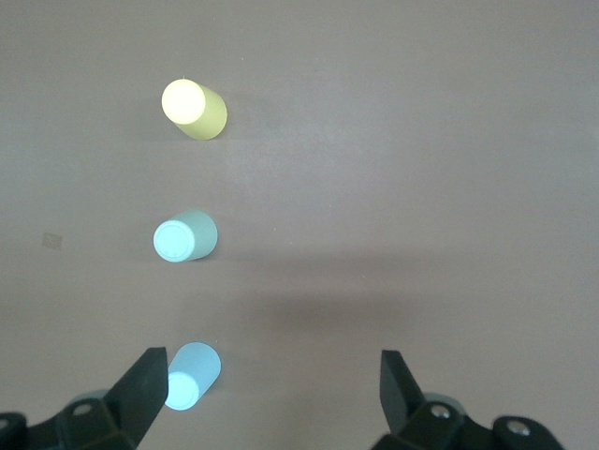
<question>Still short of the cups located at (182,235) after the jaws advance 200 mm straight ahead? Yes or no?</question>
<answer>yes</answer>
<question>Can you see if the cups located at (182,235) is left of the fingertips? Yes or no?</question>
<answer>yes</answer>
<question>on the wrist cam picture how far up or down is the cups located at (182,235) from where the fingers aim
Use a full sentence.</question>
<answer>In the wrist camera image, the vertical offset of the cups located at (182,235) from the gripper's pointing line is 11 mm up.</answer>
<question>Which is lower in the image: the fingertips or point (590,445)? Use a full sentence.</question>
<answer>In the image, point (590,445) appears lower than the fingertips.</answer>
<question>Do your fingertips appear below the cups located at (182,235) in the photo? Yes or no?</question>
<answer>Yes.</answer>
